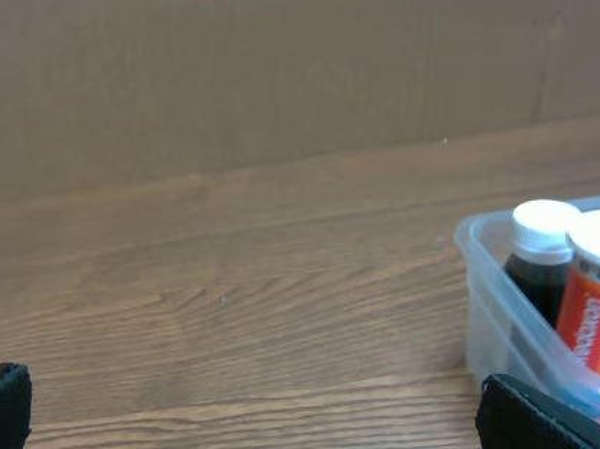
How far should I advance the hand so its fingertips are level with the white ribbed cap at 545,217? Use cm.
I'd say 13.3cm.
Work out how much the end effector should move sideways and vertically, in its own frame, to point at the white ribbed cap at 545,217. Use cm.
You'd move 14.1cm right and 2.3cm down.
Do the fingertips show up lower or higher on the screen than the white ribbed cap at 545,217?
In the picture, the fingertips appear lower than the white ribbed cap at 545,217.
